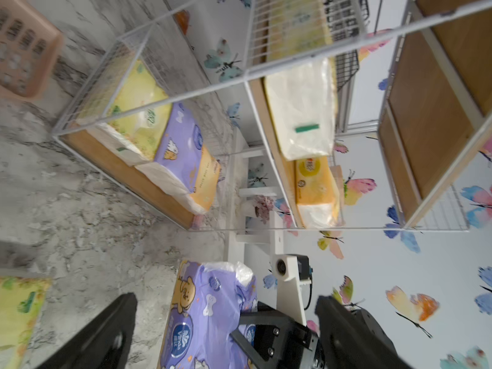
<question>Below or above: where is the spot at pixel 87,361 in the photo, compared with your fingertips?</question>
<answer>below</answer>
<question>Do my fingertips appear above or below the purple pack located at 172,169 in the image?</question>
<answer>below</answer>
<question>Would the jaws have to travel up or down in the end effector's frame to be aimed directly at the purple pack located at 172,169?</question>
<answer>down</answer>
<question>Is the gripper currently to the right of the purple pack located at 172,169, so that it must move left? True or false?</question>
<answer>true</answer>
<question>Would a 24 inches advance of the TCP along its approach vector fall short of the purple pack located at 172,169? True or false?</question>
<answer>false</answer>
